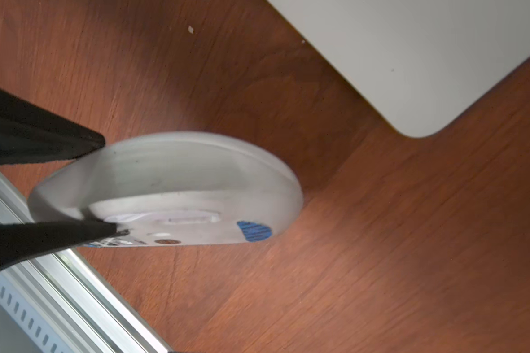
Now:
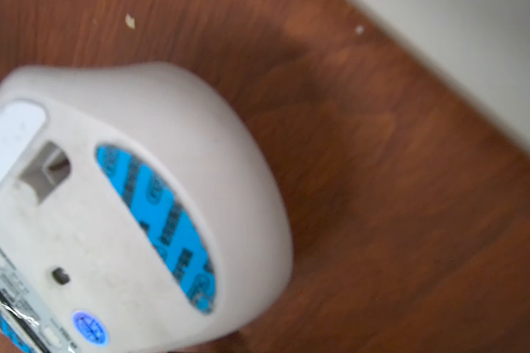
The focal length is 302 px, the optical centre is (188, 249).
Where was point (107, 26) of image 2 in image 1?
[177, 31]
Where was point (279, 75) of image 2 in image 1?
[267, 61]
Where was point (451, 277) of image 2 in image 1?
[344, 165]
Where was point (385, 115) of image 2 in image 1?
[315, 83]
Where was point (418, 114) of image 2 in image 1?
[329, 83]
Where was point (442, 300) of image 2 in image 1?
[341, 178]
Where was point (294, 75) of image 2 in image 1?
[274, 62]
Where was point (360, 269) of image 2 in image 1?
[303, 164]
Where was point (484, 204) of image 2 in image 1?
[357, 126]
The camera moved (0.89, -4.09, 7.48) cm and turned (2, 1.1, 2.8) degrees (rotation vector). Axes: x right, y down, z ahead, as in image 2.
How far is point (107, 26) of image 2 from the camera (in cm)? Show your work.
Match in image 1: (177, 31)
Lens distortion: small, but non-square pixels can throw off triangulation
Depth: about 8.5 cm
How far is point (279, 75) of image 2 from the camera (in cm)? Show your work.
Match in image 1: (267, 61)
Lens distortion: small, but non-square pixels can throw off triangulation
Depth: about 7.0 cm
